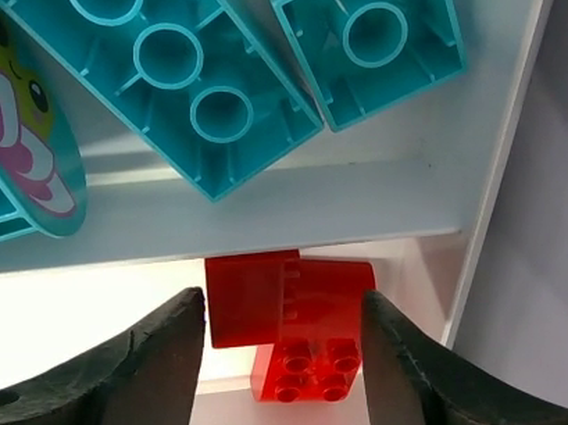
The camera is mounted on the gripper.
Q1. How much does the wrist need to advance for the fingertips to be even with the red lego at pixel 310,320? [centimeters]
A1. Around 0.5 cm.

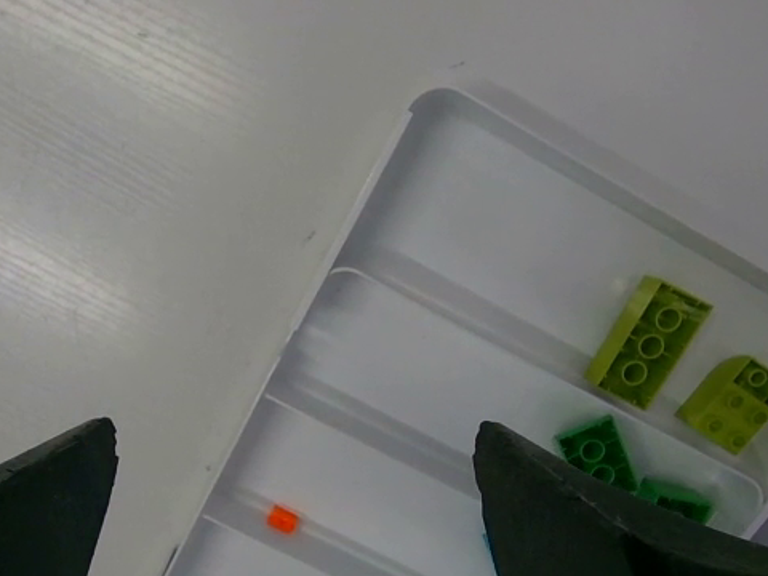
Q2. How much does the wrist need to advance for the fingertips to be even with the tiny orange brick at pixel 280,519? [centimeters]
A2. Around 8.4 cm.

